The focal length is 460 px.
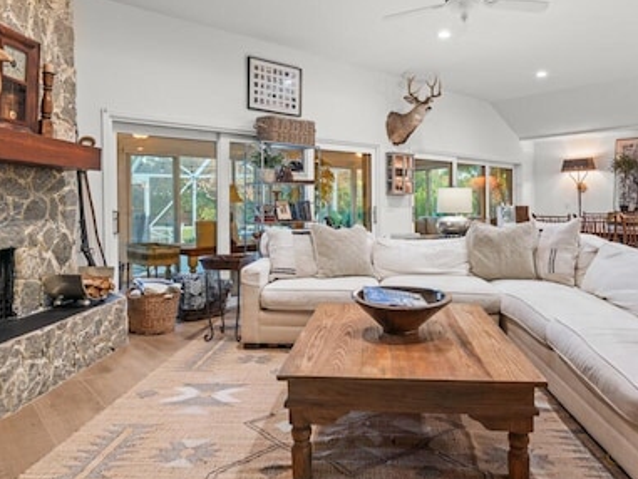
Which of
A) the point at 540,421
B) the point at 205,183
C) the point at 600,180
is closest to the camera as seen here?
the point at 540,421

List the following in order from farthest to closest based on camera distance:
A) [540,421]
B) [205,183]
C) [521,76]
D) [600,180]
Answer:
[600,180] > [521,76] > [205,183] > [540,421]

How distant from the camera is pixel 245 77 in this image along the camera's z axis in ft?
15.4

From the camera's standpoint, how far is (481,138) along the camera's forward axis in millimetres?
7327

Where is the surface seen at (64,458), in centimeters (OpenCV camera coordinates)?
(-111, 95, 219)

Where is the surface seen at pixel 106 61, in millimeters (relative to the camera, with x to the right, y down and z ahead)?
(-1797, -1528, 3933)

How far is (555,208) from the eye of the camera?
8027mm

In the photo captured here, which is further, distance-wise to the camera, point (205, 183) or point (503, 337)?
point (205, 183)

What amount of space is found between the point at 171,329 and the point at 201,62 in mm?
2495

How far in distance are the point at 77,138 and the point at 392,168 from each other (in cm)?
364

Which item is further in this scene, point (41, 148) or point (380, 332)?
point (41, 148)

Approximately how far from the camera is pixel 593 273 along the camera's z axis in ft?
10.6

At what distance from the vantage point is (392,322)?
2213 mm

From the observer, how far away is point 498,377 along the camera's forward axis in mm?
1748

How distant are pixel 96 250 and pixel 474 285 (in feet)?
10.1

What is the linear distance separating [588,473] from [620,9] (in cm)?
382

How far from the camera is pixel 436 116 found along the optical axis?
21.7 feet

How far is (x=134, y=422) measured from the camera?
97.7 inches

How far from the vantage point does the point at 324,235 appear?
3867 mm

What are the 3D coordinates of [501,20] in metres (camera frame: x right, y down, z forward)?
(1.71, -2.05, 4.09)

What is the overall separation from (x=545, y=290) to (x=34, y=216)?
11.8 feet

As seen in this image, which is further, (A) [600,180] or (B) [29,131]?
(A) [600,180]

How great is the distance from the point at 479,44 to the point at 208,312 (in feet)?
12.9
